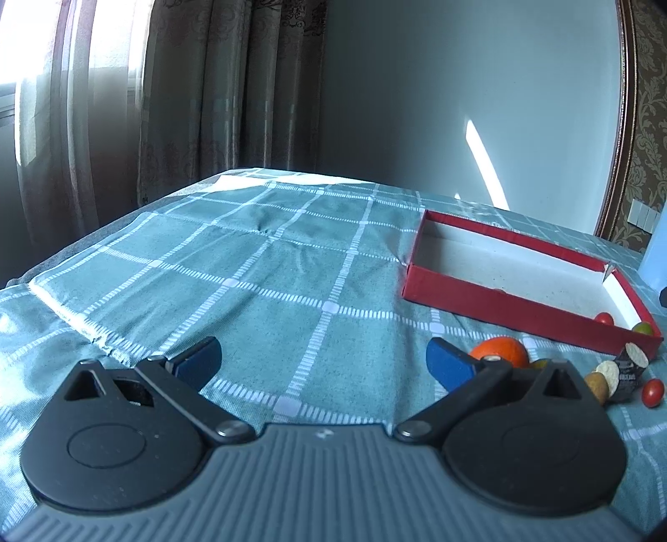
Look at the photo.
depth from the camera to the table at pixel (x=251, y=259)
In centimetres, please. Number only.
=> 30.3
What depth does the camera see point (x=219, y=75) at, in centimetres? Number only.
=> 71.5
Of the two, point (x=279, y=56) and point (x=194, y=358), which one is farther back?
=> point (x=279, y=56)
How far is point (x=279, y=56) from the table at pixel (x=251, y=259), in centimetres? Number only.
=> 103.4
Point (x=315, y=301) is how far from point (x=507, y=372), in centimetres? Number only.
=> 18.4
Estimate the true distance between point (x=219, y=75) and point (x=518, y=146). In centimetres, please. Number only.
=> 102.6
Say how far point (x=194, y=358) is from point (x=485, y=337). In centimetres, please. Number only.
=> 22.1
